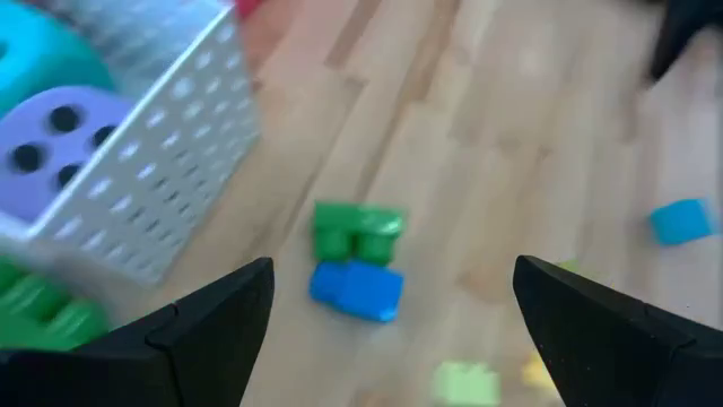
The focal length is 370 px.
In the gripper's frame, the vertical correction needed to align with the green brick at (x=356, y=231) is 4.6 cm down.
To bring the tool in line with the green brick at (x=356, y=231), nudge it left.
